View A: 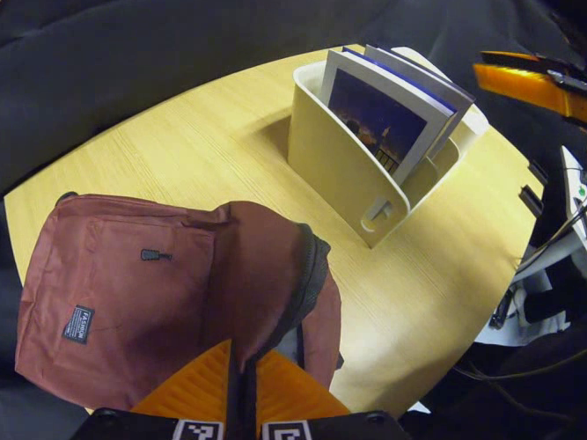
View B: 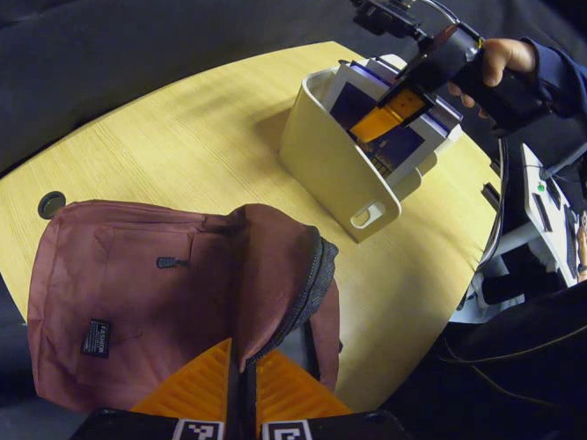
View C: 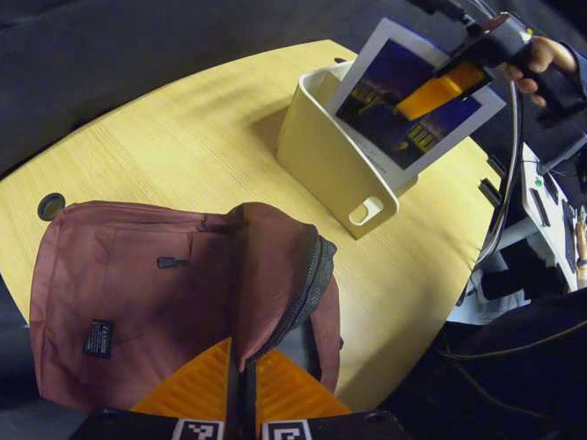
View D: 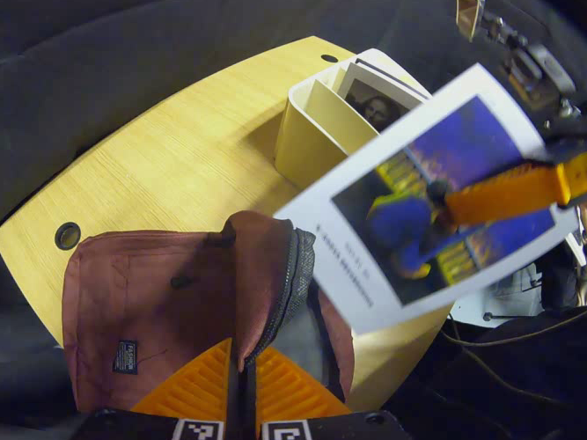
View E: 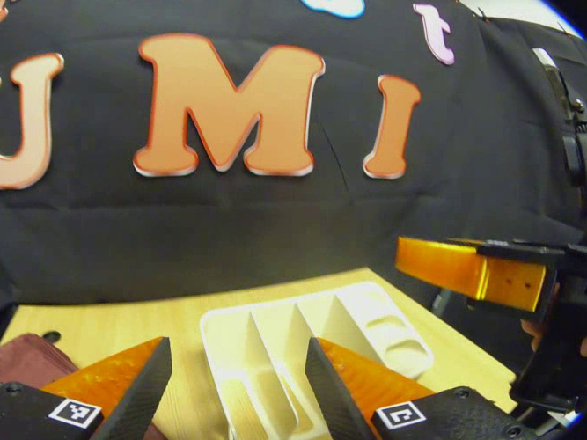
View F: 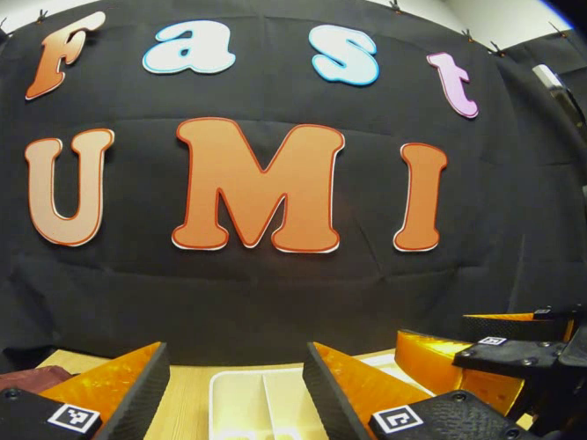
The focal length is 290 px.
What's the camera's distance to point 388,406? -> 74 mm
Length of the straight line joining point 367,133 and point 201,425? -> 732 mm
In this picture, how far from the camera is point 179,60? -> 457 mm
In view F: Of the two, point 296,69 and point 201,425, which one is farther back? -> point 296,69
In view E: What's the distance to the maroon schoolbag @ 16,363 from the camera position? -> 228 mm
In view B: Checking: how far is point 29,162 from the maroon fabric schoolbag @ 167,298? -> 404 mm
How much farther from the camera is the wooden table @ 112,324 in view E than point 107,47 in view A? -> 218 mm
